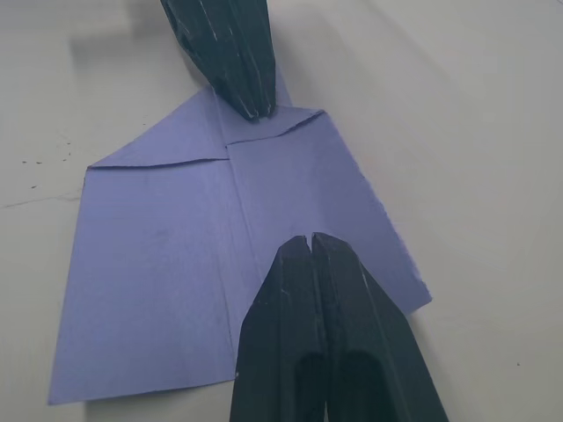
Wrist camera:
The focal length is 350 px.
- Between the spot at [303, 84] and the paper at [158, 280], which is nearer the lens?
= paper at [158, 280]
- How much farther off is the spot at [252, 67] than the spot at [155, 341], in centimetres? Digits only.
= 3.8
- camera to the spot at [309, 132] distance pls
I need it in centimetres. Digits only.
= 12.9
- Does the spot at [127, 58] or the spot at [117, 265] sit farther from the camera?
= spot at [127, 58]
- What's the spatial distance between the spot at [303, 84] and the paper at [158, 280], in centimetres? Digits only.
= 10.1
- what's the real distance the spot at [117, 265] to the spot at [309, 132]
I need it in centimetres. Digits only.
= 8.0
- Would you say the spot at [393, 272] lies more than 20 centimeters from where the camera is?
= no
